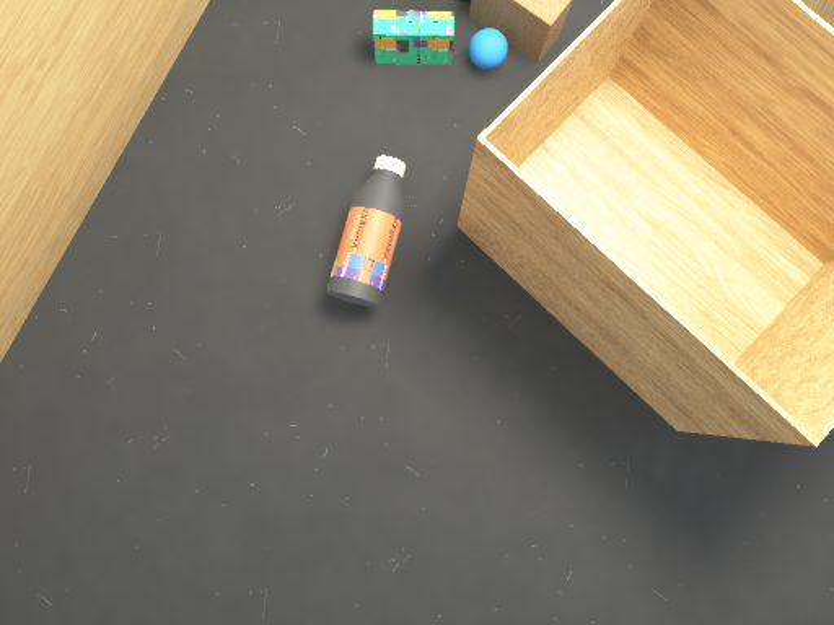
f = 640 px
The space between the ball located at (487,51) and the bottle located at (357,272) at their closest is 0.135 metres.
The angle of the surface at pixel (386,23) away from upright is 90°.
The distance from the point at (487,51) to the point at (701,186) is 0.259 metres.
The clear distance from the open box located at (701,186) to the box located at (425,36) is 0.126 metres.
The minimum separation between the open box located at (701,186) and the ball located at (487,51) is 0.084 metres.
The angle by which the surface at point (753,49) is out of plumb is 0°.
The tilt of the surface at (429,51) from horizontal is 90°.
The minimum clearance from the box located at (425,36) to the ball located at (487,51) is 0.018 metres.
